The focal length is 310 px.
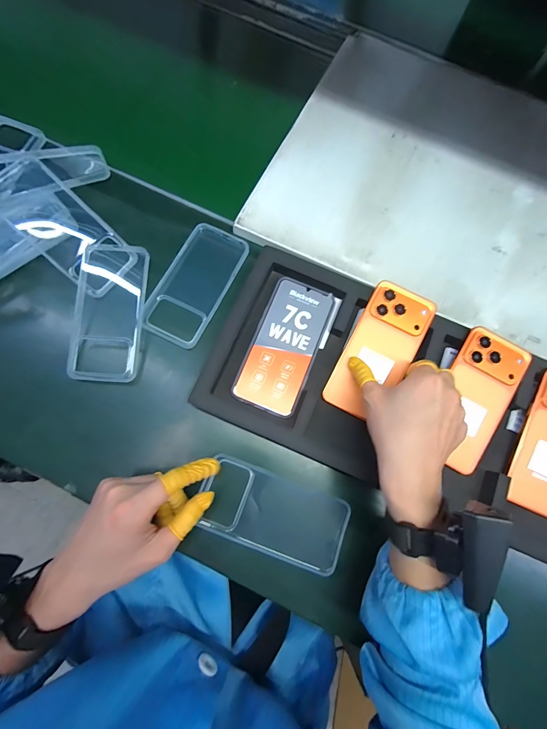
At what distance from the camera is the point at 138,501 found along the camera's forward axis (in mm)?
256

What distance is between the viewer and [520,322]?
402 mm

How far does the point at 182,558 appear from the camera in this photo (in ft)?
1.314

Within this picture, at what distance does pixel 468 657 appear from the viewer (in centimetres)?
22.4

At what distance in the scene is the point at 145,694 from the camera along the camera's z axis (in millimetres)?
253

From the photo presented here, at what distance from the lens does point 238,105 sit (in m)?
1.316

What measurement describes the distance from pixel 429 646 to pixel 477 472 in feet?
0.673

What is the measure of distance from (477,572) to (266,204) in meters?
0.450

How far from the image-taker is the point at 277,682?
34.8 centimetres

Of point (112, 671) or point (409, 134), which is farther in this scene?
point (409, 134)

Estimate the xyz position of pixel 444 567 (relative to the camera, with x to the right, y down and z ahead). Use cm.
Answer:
(13.3, 15.8, 23.9)

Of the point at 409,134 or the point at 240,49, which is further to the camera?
the point at 240,49

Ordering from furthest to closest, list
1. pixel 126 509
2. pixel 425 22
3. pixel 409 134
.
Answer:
pixel 425 22 > pixel 409 134 > pixel 126 509

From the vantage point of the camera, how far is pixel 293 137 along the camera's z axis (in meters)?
0.451

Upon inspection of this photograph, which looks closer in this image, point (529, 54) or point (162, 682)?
point (162, 682)

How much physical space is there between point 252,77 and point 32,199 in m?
1.303

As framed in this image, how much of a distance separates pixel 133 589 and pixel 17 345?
13.26 inches

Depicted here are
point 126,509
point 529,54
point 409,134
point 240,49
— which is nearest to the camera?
point 126,509

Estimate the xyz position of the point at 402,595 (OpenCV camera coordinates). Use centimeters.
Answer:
(10.7, 19.1, 25.5)

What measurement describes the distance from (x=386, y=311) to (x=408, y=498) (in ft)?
0.684

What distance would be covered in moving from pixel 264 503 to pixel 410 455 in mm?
177

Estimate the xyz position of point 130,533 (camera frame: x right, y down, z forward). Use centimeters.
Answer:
(-11.9, 14.1, 25.6)

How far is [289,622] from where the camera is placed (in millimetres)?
385
